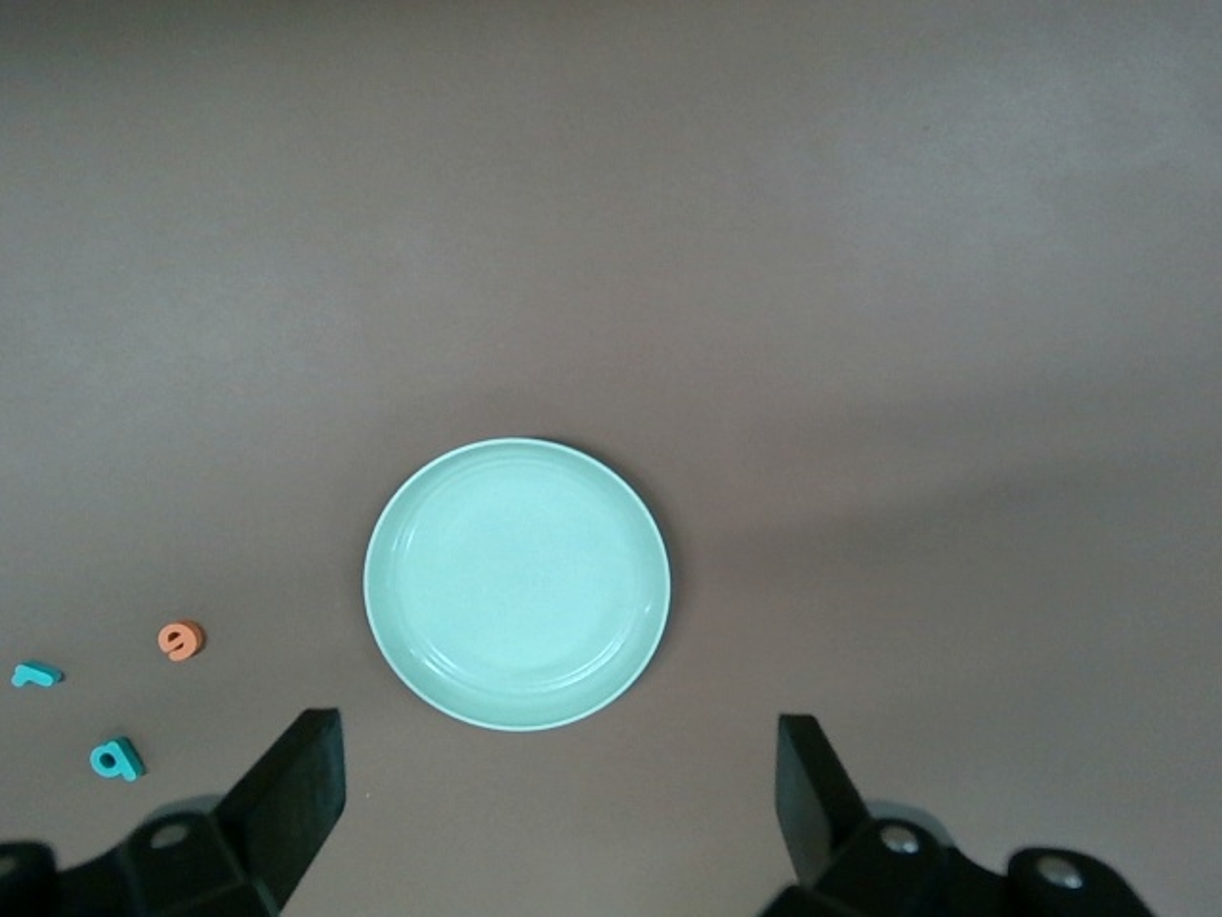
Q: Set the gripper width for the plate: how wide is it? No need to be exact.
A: 0.20 m
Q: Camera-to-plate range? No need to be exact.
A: 0.50 m
